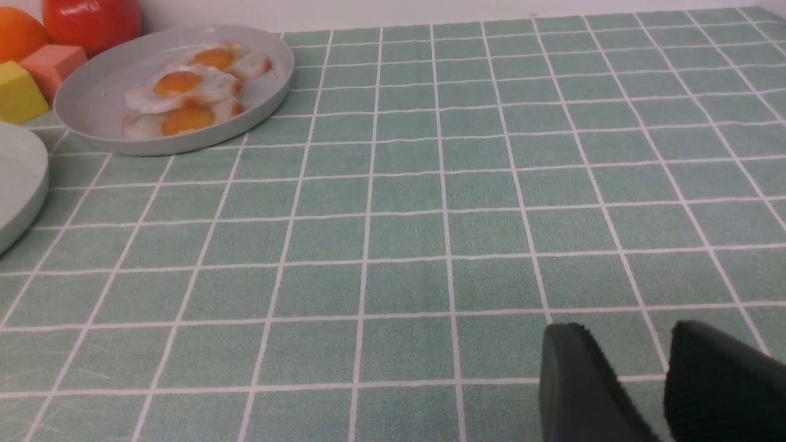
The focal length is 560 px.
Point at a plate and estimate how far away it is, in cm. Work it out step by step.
Position in the image: (91, 109)
Opposite edges: (58, 118), (293, 64)
Size in pixels = sqrt((293 - 58)^2 + (118 - 64)^2) = 241 px
Actual size ≈ 18.3 cm
Distance from the camera = focal length * actual size / size in pixels = 560 * 18.3 / 241 = 42.5 cm
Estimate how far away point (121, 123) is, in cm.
43.4
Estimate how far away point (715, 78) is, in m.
0.442
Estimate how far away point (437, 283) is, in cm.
30.4
